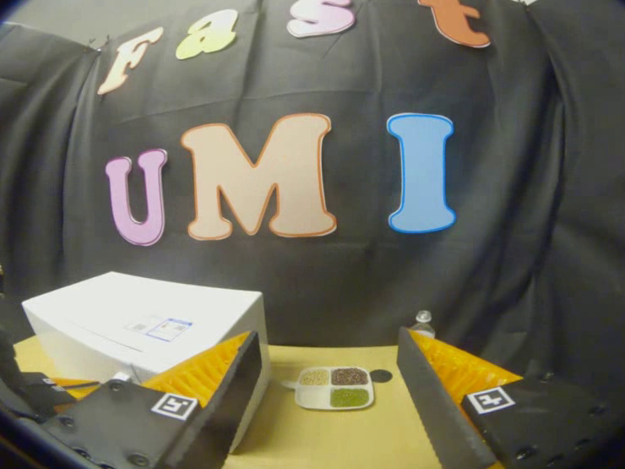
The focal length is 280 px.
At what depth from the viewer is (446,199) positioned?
564 millimetres

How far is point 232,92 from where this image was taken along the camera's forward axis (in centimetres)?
58.3

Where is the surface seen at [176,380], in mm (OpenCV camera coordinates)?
(-60, 73, 91)

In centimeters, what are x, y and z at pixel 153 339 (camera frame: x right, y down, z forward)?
(-22.3, 16.7, 30.2)

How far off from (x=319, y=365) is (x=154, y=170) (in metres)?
0.731

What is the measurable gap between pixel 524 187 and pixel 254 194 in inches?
26.44

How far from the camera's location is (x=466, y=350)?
64.9 centimetres

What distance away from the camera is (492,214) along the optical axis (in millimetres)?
541

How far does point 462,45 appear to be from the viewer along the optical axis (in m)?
0.469

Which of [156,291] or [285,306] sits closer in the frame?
[156,291]

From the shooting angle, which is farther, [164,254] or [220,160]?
[164,254]

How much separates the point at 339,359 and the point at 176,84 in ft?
3.218

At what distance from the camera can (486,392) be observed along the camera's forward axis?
2.69 inches

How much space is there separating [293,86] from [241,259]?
497mm

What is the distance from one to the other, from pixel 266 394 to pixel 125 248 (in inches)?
25.60

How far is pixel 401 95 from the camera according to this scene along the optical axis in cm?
52.6

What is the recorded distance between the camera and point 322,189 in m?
0.593

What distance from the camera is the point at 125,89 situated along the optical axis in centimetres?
63.8

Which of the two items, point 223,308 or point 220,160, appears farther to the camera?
point 220,160

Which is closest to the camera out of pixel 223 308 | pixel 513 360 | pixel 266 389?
pixel 223 308

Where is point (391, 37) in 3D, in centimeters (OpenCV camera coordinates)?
(19.9, -58.1, 50.0)

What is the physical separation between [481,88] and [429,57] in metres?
0.162

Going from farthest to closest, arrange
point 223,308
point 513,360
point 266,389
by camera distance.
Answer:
1. point 513,360
2. point 266,389
3. point 223,308
